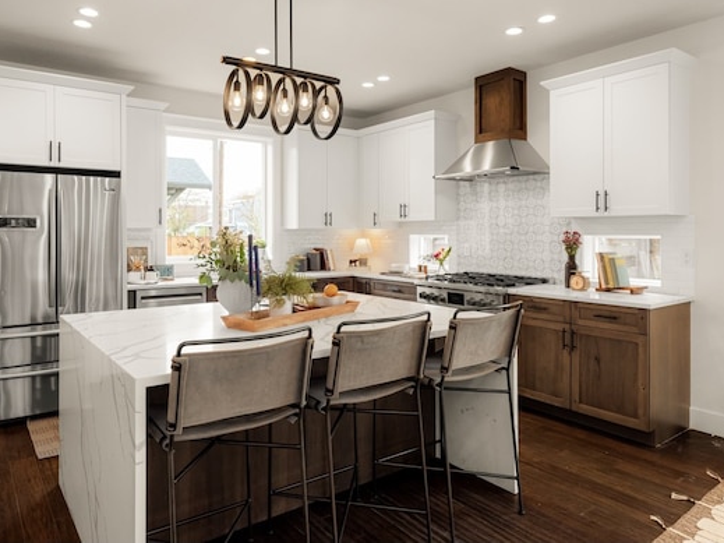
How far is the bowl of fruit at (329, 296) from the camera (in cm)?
291.8
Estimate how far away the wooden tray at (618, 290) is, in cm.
383.2
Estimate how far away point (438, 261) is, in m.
5.480
